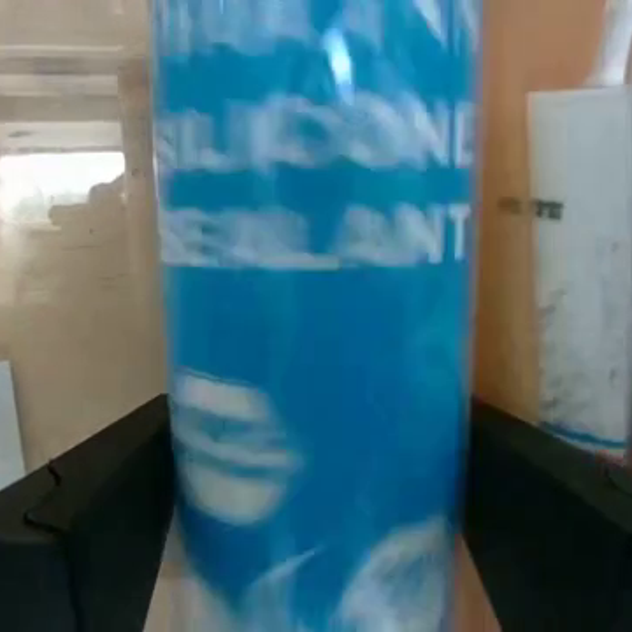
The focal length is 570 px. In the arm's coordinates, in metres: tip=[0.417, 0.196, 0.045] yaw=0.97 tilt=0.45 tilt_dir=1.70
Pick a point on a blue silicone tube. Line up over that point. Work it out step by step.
Blue silicone tube: pixel (309, 316)
Where the gripper would land: (315, 419)
Gap right in the picture ≈ -0.017 m
Gap up in the picture ≈ 0.022 m
Picture right, in the arm's axes = (cos(yaw), sin(yaw)) = (cos(0.97), sin(0.97)) = (0.565, 0.825)
Picture up, in the arm's axes = (-sin(yaw), cos(yaw)) = (-0.825, 0.565)
Move = gap right × picture right + gap up × picture up = -0.017 × (0.565, 0.825) + 0.022 × (-0.825, 0.565) = (-0.028, -0.002) m
New position = tip + move = (0.417, 0.196) + (-0.028, -0.002) = (0.389, 0.194) m
Distance to move = √((-0.028)² + (-0.002)²) = 0.028 m
Already lined up (within 0.02 m)? 0.028 ≥ 0.02, so no
